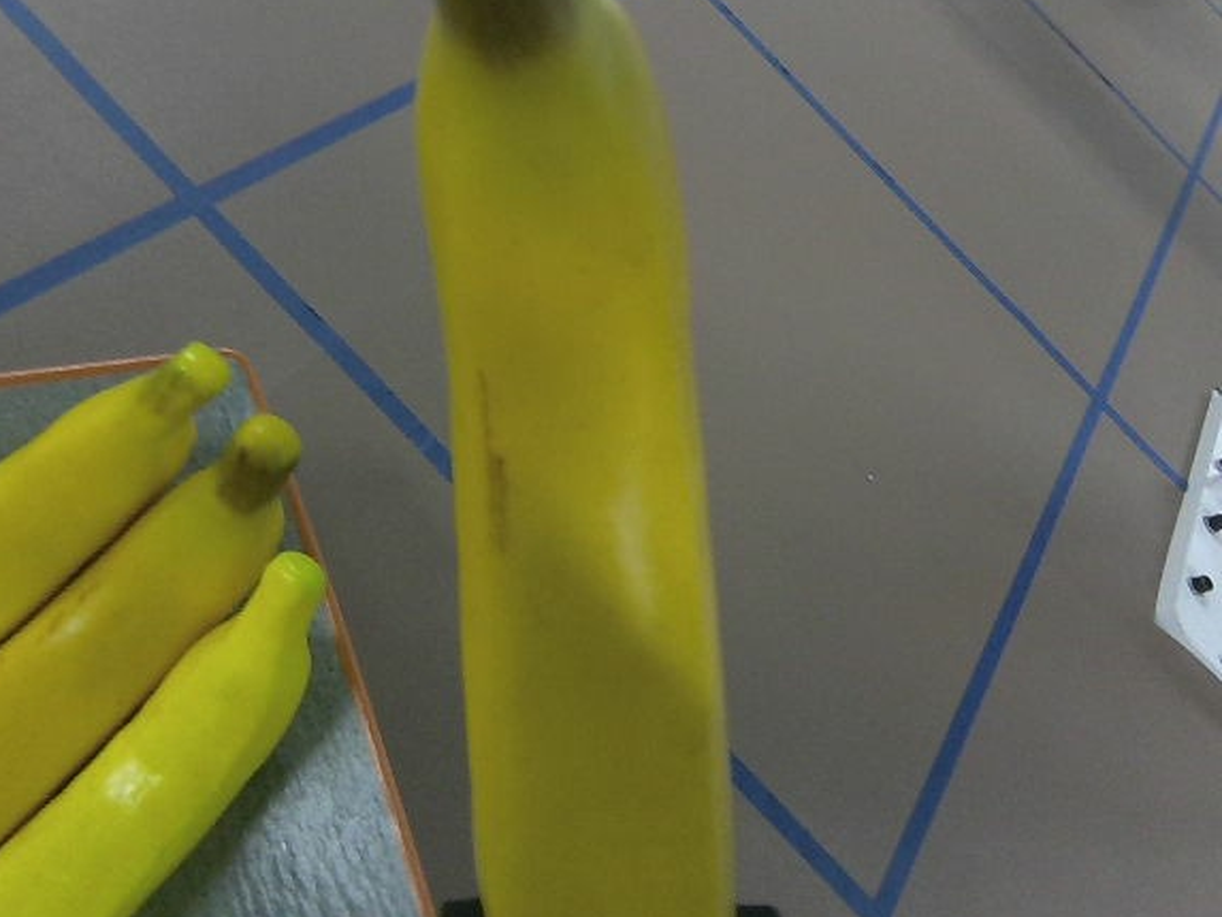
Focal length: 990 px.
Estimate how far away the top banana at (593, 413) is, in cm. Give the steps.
Actual span ≈ 3.1 cm
Opposite edges: (454, 424), (696, 405)
Span in the image = √((696 − 454)² + (424 − 405)²) = 243 px
Distance from the camera = focal length × actual span / span in the image = 990 × 3.1 / 243 = 12.6 cm
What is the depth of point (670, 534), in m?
0.122
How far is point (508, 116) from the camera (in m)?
0.112
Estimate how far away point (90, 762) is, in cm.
24.5
